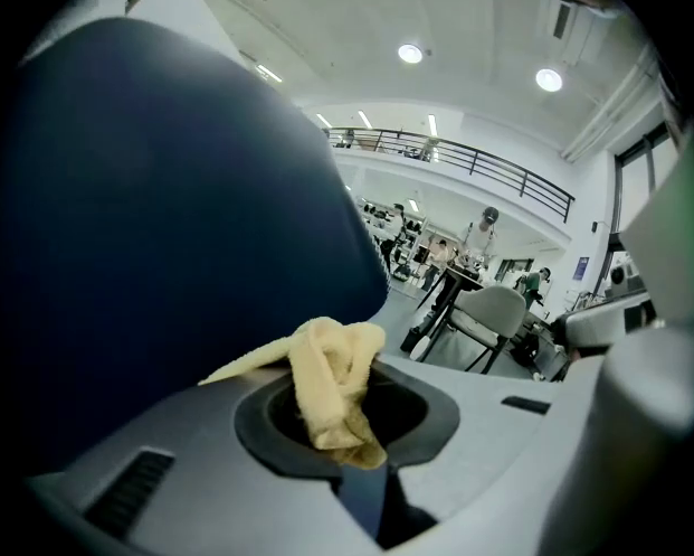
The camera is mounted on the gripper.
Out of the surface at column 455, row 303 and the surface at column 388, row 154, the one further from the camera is the surface at column 388, row 154.
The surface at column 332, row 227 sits 0.20 m from the camera.
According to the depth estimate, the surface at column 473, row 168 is 3.02 m from the camera.
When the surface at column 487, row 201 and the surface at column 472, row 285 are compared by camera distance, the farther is the surface at column 487, row 201.
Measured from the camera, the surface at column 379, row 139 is 4.02 m away.
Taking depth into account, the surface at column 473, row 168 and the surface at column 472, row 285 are 3.88 m apart.
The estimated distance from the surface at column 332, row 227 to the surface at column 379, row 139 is 5.64 m.
